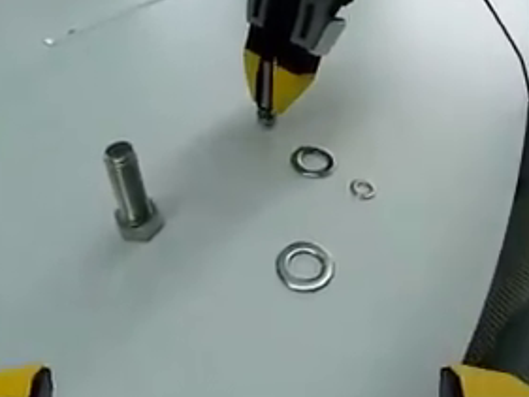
Quick one: is the small washer at (302, 285) under 70 mm wide? -> Yes
